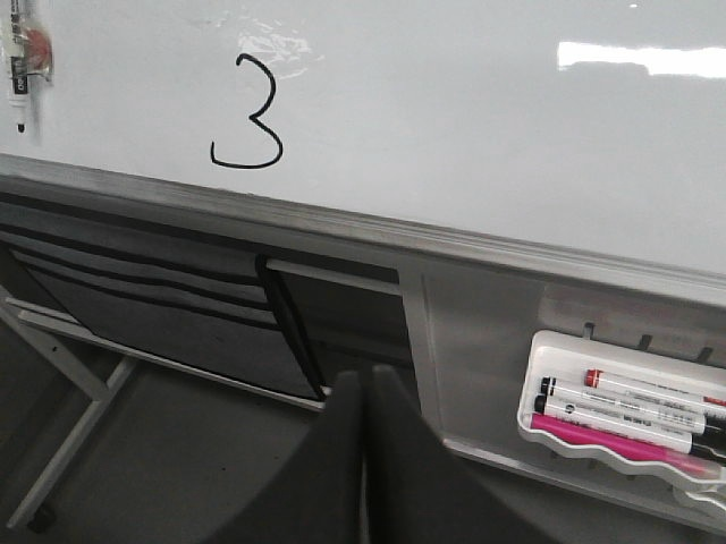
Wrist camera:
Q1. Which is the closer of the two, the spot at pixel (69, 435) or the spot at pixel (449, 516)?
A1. Between the spot at pixel (69, 435) and the spot at pixel (449, 516), the one that comes first in depth is the spot at pixel (449, 516).

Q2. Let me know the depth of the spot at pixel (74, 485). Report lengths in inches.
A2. In camera coordinates, the spot at pixel (74, 485) has a depth of 46.1 inches.

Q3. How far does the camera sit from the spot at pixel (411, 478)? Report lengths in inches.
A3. The range from the camera to the spot at pixel (411, 478) is 2.9 inches.

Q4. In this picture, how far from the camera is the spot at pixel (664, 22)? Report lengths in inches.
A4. From the viewpoint of this photo, the spot at pixel (664, 22) is 10.7 inches away.

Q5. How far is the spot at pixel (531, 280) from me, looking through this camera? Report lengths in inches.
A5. The z-distance from the camera to the spot at pixel (531, 280) is 13.5 inches.

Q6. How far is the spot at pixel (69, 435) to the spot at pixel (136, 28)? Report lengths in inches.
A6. The Euclidean distance from the spot at pixel (69, 435) to the spot at pixel (136, 28) measures 41.2 inches.

